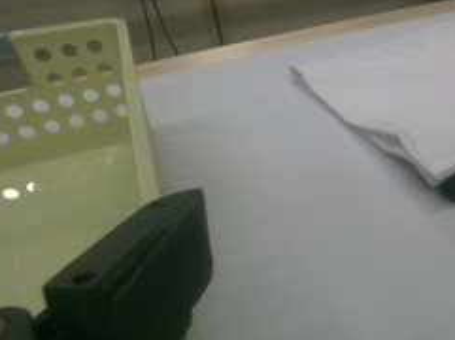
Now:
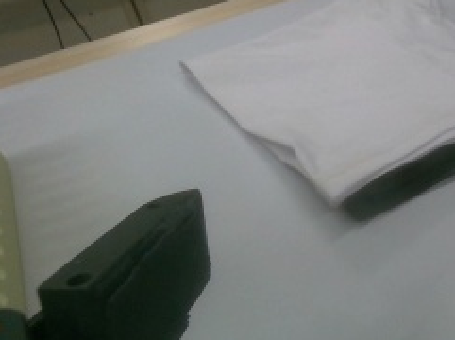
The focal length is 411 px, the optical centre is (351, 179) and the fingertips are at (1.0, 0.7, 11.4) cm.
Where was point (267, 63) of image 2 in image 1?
[366, 72]
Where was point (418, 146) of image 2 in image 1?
out of view
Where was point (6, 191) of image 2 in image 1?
[153, 152]
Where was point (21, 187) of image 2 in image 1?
[163, 151]
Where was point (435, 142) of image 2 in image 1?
out of view
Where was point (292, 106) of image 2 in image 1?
[390, 107]
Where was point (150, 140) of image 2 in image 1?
[263, 125]
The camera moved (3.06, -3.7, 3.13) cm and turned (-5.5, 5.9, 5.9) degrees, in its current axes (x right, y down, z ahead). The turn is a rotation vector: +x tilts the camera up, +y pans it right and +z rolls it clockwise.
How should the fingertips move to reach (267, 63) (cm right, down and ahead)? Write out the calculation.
Same point in image 1: (366, 72)
Lens distortion: small
With the camera's turn undone = (366, 72) rotated by (5.5, -5.9, -5.9) degrees = (310, 29)
Disparity in x = 310 - 267 = 43 px
Pixels from centre = 310 - 351 = -41 px
Depth = (focal length * move right - pixels from centre * move ahead) / disparity = (411 * 3.06 - (-41) * 3.13) / 43 = (1257.66 - (-128.33)) / 43 = 1385.99 / 43 = 32.2 cm
Right of the camera = (x - centre x) * depth / focal length = (267 - 351) * 32.2 / 411 = -6.6 cm
Down from the camera = (y - centre y) * depth / focal length = (63 - 179) * 32.2 / 411 = -9.1 cm
From the fingertips = (right, down, depth) - fingertips = (-6.6, -9.1, 32.2) - (1.0, 0.7, 11.4) = (-7.6, -9.8, 20.8) cm
Between the fingers? no
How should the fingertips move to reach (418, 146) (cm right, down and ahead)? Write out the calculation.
Same point in image 1: out of view, so can't triangulate
Depth ~ 22.4 cm
Right of the camera = (x - centre x) * depth / focal length = (418 - 351) * 22.4 / 411 = 3.7 cm
Down from the camera = (y - centre y) * depth / focal length = (146 - 179) * 22.4 / 411 = -1.8 cm
From the fingertips = (right, down, depth) - fingertips = (3.7, -1.8, 22.4) - (1.0, 0.7, 11.4) = (2.7, -2.5, 11.0) cm
Between the fingers? no
